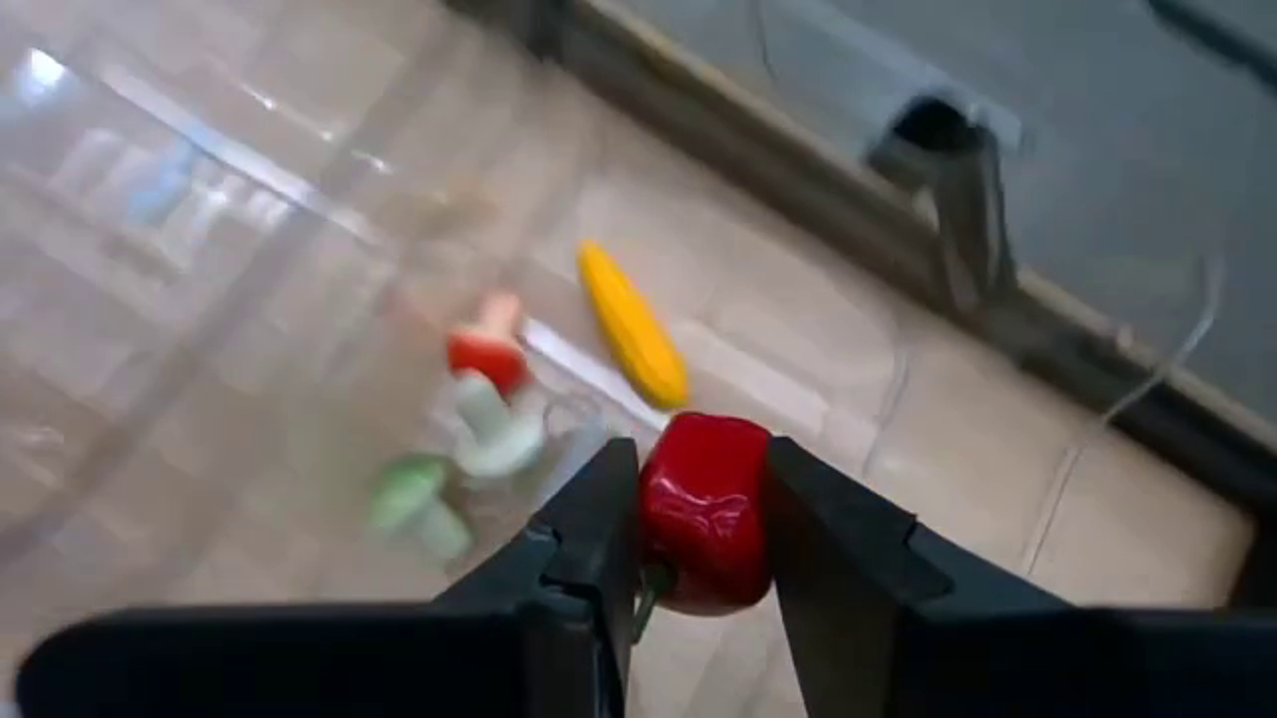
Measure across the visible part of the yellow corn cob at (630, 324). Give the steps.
Actual size: about 1.7 cm
Endpoints: (609, 338), (651, 311)
Size in pixels = sqrt((651 - 609)^2 + (338 - 311)^2) = 50 px
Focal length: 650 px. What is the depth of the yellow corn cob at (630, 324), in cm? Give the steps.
Distance from the camera = focal length * actual size / size in pixels = 650 * 1.7 / 50 = 22.1 cm
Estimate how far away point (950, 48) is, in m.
0.268
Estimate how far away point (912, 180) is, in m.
0.235
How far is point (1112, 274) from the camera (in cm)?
25.0
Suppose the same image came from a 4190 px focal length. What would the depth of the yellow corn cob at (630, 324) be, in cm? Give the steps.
Distance from the camera = focal length * actual size / size in pixels = 4190 * 1.7 / 50 = 142.5 cm
